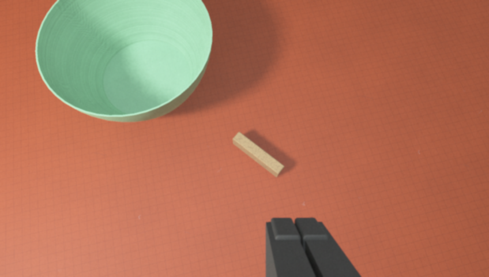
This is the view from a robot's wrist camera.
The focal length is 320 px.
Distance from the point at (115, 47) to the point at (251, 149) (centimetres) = 22
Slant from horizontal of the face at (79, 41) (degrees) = 67
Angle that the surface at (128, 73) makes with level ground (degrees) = 0
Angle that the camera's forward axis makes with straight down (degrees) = 19
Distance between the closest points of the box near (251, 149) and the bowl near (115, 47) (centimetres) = 7
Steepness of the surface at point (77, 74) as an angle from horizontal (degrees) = 64
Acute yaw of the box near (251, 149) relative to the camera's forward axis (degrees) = 54
